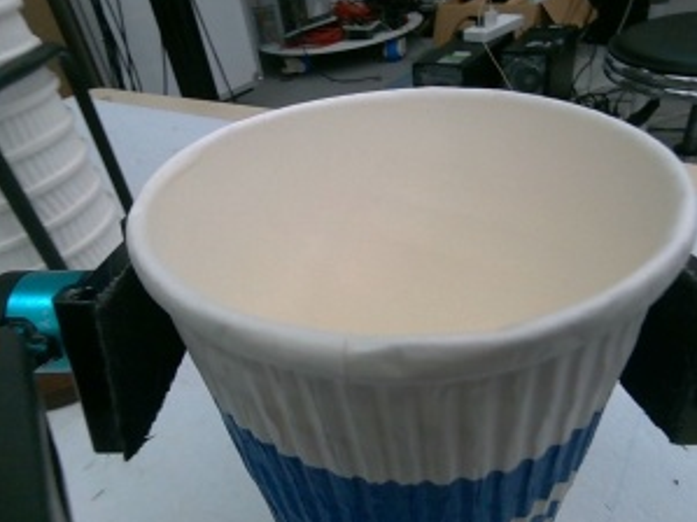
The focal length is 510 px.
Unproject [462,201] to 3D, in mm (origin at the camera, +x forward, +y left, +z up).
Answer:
(95, -21, 11)

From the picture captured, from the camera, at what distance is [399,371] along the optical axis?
4.8 cm

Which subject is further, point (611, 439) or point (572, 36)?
point (572, 36)

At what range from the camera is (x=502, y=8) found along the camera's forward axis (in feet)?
7.244

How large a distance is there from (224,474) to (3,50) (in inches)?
6.46

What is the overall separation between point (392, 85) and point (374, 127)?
2497 millimetres

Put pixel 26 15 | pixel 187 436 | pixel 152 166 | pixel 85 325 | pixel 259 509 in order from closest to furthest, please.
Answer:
pixel 85 325 → pixel 259 509 → pixel 187 436 → pixel 152 166 → pixel 26 15

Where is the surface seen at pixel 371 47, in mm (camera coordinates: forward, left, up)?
(2920, -135, 1234)

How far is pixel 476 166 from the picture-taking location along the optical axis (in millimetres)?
93

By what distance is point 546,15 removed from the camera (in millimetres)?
2132

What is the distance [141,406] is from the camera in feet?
0.275

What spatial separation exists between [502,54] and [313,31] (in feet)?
4.910

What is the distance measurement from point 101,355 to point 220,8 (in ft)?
8.275

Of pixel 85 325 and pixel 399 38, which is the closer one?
pixel 85 325

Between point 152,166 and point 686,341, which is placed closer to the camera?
point 686,341

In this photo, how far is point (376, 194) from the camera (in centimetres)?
9.5

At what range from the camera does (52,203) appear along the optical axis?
0.190 metres

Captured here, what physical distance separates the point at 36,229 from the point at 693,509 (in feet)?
0.750

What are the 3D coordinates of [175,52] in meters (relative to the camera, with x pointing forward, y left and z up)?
(1.363, 0.469, 0.567)

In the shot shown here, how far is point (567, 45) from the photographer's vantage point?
1.595 m

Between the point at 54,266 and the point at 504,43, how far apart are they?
170.0 centimetres

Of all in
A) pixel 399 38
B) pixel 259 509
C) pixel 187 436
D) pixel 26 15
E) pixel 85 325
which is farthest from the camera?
pixel 399 38

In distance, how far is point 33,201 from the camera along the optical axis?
0.185 meters
